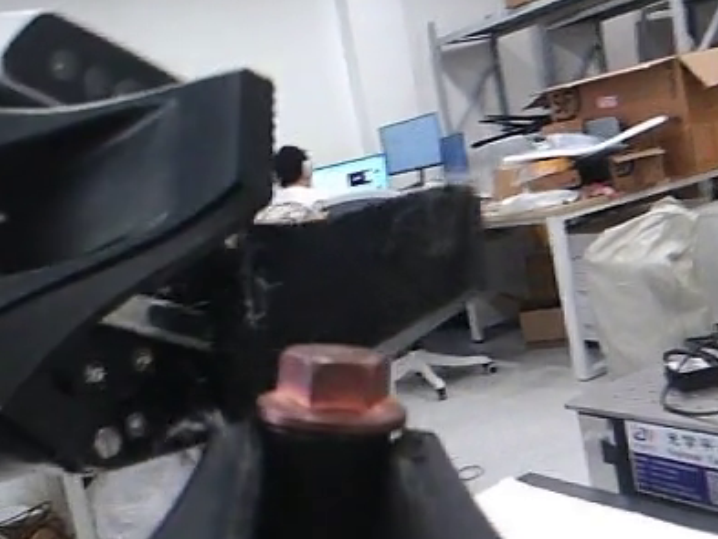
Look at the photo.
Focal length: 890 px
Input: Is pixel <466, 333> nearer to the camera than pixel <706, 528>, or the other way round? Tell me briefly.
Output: The closer one is pixel <706, 528>.
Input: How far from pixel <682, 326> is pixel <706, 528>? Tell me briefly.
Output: It's about 2.77 meters.
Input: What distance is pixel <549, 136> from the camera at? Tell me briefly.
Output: 3.95 meters from the camera.
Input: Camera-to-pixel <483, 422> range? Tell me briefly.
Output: Around 3.39 meters.
